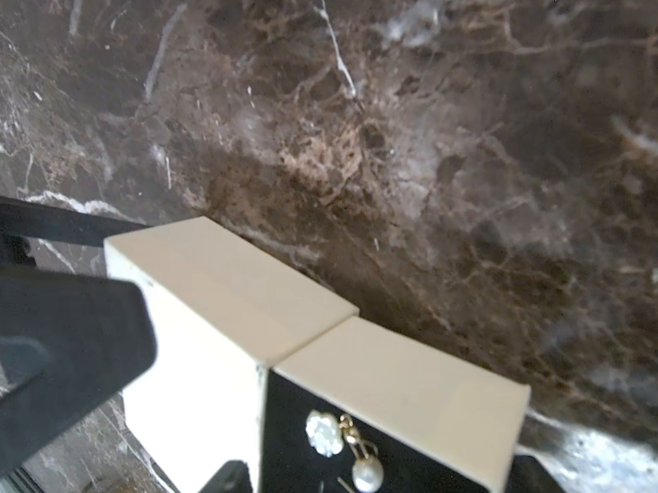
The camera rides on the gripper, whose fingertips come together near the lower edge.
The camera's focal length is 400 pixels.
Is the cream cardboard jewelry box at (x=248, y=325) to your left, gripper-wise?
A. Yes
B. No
A
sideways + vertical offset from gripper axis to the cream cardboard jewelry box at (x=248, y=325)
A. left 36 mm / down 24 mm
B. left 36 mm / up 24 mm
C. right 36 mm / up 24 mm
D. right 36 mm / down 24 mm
B
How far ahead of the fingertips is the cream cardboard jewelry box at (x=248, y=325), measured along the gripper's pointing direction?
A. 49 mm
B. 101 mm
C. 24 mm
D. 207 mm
C
